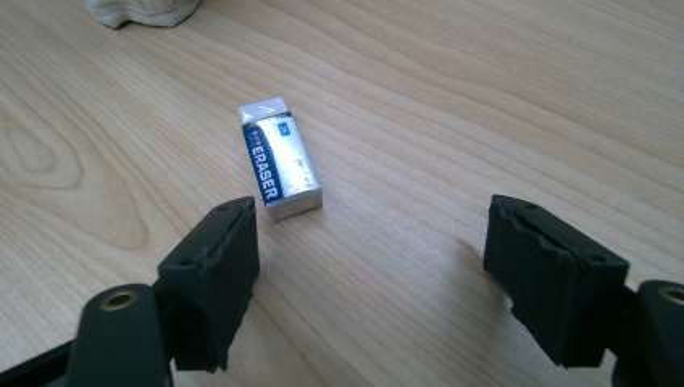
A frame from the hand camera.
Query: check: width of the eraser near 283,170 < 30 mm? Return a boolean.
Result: True
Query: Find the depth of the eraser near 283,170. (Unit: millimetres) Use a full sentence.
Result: The estimated depth of the eraser near 283,170 from the camera is 106 mm.
